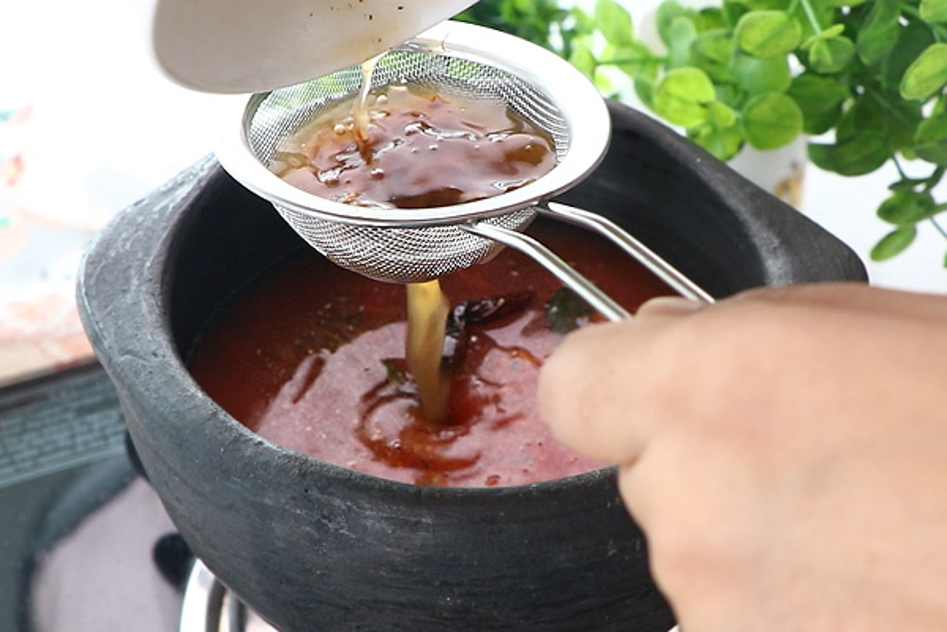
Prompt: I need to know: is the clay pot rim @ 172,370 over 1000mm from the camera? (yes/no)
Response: No

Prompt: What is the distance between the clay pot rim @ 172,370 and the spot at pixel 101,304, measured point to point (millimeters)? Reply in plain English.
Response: 41mm or so.

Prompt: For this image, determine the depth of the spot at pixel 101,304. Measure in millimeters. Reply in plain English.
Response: It's 525mm away.

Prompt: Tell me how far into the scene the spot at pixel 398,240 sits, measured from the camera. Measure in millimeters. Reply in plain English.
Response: It's roughly 518mm from the lens.

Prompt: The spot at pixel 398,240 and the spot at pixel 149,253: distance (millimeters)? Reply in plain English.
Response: Best guess: 85mm.

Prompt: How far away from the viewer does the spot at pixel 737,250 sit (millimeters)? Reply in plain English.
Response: Estimated at 568mm.

